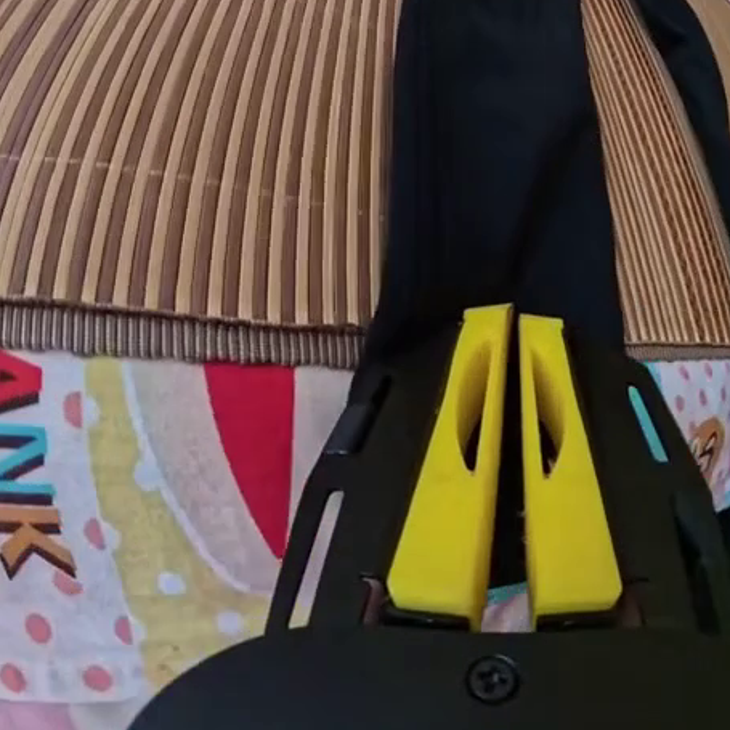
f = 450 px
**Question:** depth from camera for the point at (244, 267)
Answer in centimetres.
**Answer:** about 17.3 cm

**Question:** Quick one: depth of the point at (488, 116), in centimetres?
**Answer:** about 24.2 cm

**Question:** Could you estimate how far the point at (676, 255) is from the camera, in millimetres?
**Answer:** about 288 mm

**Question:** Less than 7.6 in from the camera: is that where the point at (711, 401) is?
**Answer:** no

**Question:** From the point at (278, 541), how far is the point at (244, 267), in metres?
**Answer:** about 0.103 m

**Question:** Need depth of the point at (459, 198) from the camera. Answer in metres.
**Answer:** about 0.224 m

